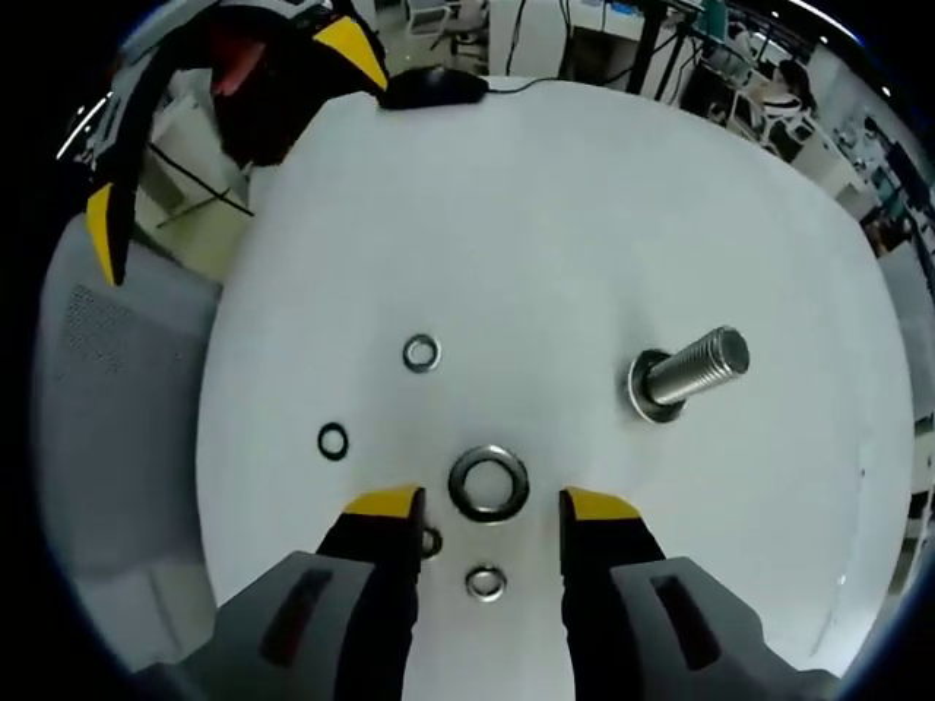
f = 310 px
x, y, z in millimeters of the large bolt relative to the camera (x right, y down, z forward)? (76, 9, 111)
